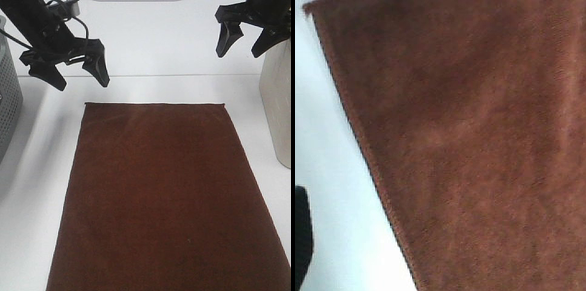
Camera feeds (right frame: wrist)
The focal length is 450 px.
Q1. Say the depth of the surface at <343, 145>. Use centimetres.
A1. 23.1 centimetres

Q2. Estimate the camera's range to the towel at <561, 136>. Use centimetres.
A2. 25.5 centimetres

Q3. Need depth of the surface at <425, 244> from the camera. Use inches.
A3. 9.8 inches

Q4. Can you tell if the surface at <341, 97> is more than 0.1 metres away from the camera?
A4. Yes

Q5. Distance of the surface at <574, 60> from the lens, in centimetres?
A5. 25.0 centimetres

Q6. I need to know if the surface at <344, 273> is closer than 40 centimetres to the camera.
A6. Yes

